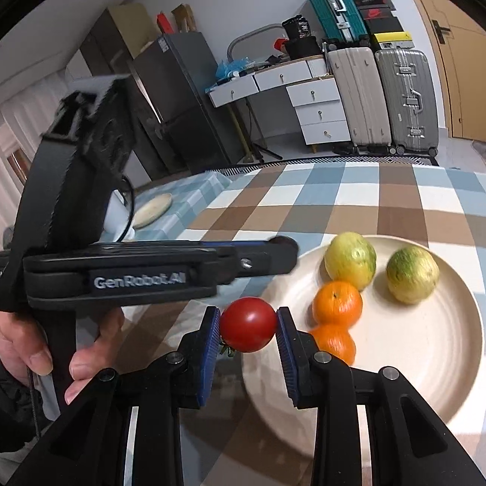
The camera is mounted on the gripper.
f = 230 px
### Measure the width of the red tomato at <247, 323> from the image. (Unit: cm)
About 2.9 centimeters.

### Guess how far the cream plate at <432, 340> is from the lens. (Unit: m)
The depth is 0.131 meters.

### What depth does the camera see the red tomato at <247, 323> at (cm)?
About 11.2 centimeters from the camera.

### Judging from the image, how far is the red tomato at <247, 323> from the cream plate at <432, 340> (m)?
I get 0.154 meters.

